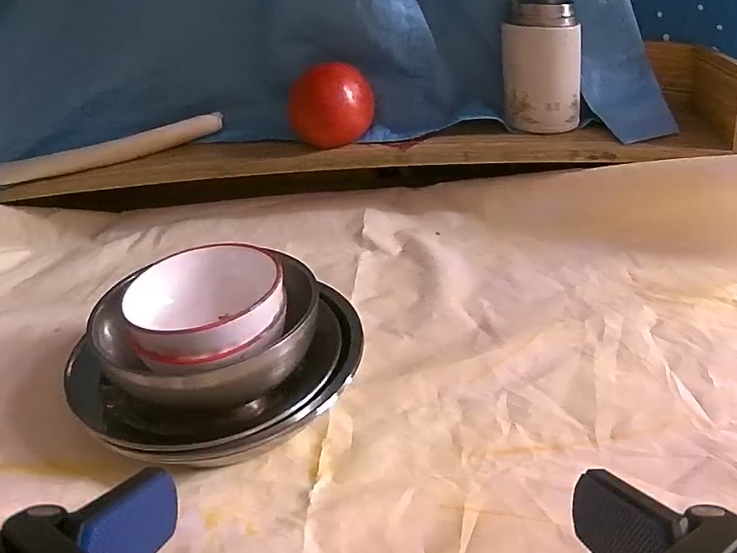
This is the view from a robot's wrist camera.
1. If someone blew on the white roll from the side facing the middle of the photo, which way would it drift in the image, left or right?
a. right
b. left
b
2. To set a sponge in the same half of the image as the white thermos, should the robot put it in the left or right half?
a. left
b. right
b
3. If the box drawn around the white thermos is expanded until it covers the white roll too, which vertical edge of the box stays where it was, the right or left one?
a. left
b. right
b
